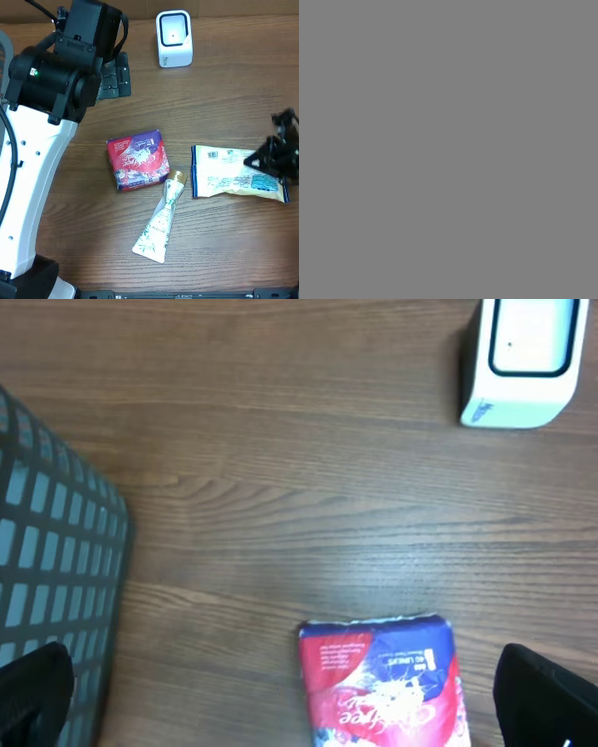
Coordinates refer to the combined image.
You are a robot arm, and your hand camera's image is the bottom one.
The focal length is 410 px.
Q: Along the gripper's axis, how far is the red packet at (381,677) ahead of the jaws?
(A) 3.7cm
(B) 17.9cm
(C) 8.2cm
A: B
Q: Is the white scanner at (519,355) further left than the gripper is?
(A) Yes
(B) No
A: B
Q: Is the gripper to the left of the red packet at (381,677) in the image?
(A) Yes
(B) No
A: A
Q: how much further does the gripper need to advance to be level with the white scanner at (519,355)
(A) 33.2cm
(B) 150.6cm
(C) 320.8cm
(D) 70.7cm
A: A
